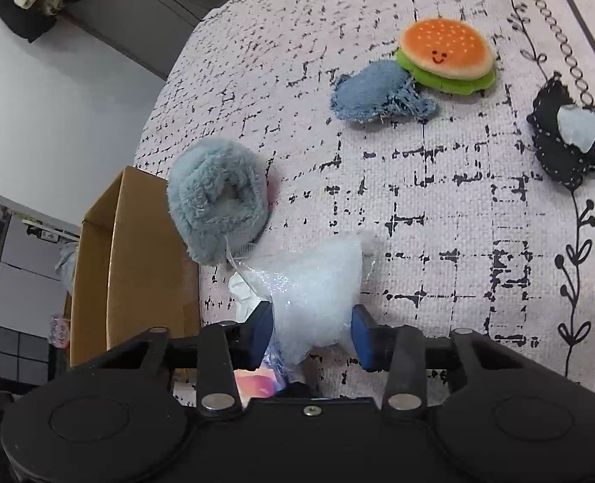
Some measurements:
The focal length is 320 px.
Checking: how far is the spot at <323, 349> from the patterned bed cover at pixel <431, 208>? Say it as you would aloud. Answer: Eleven centimetres
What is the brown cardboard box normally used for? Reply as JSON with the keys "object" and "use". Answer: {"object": "cardboard box", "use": "storing or shipping things"}
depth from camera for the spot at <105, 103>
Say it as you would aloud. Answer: One hundred twenty-six centimetres
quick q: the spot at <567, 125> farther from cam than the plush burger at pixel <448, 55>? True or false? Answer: False
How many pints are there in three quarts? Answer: Six pints
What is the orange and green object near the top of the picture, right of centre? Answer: It is a toy burger with a smiling face.
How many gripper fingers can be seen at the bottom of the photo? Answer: There are two gripper fingers.
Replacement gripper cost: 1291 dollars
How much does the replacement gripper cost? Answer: The replacement gripper costs 1291 dollars.
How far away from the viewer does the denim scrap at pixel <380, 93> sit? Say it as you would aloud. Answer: Eighteen centimetres
